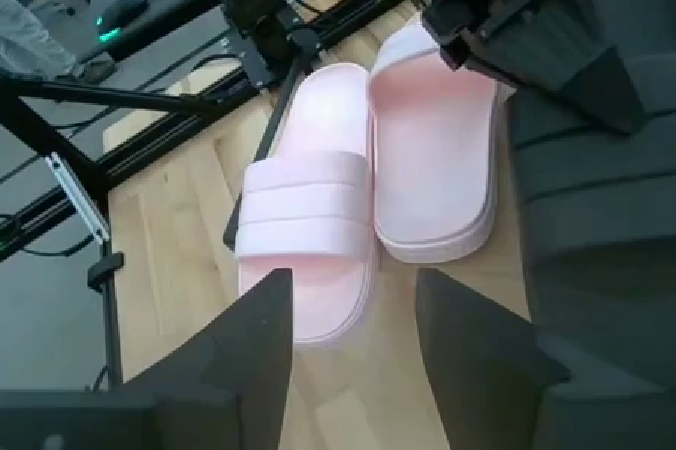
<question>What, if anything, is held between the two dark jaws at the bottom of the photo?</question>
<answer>Nothing</answer>
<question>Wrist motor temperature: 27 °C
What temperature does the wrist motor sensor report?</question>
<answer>27 °C</answer>
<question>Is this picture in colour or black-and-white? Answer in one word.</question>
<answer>Colour</answer>
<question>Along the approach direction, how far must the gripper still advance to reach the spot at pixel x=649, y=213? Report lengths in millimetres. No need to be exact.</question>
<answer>Around 94mm forward.</answer>
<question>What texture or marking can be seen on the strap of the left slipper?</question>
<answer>The strap has raised bands separated by grooves running across it.</answer>
